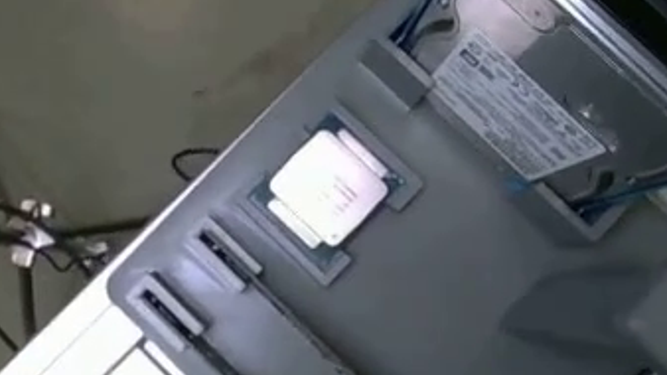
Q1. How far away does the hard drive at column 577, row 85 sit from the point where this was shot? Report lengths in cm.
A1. 24 cm

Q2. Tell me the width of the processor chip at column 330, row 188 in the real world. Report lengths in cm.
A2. 4 cm

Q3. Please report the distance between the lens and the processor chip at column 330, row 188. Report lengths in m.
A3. 0.35 m

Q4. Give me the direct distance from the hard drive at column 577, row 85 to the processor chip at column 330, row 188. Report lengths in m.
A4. 0.12 m

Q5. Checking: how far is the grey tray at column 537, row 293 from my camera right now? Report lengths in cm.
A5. 34 cm

